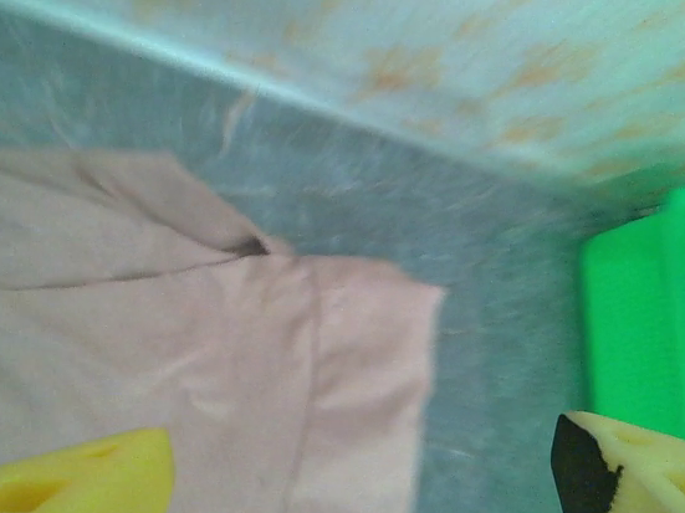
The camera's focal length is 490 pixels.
Question: Give the depth of the point at (458, 275) relative to the camera.
Answer: 36.7 centimetres

Question: Give the depth of the point at (628, 258) relative to the camera.
Answer: 42.5 centimetres

Question: Give the depth of the point at (154, 143) relative to the camera.
Answer: 23.8 centimetres

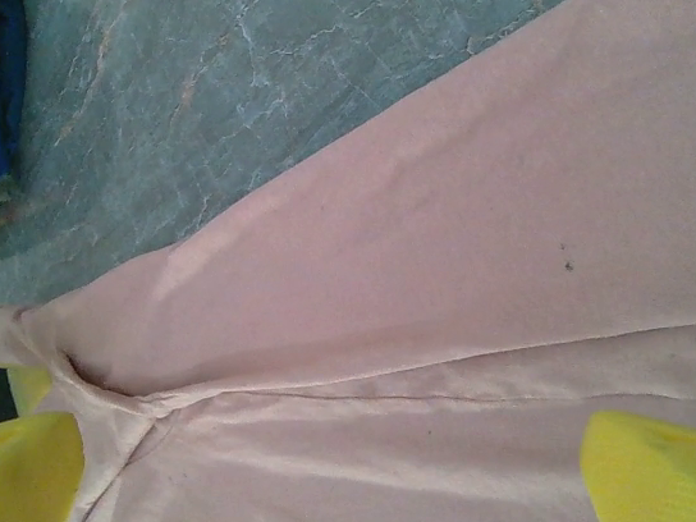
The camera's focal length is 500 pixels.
Question: Give the depth of the point at (146, 178) relative to the camera.
Answer: 35.2 centimetres

Question: Give the depth of the point at (94, 398) relative to the camera.
Answer: 37.2 centimetres

Question: Give the depth of the point at (686, 35) relative to the camera.
Answer: 17.2 centimetres

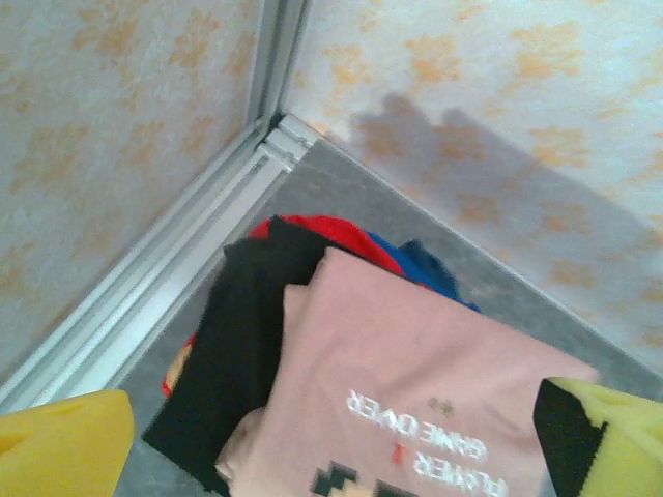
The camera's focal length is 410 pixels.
Question: Give the depth of the point at (398, 352) relative to the camera.
Answer: 29.2 centimetres

Question: Give the depth of the point at (585, 230) relative to the camera.
Answer: 43.5 centimetres

Question: Give the depth of the point at (132, 253) relative to the camera.
Answer: 42.8 centimetres

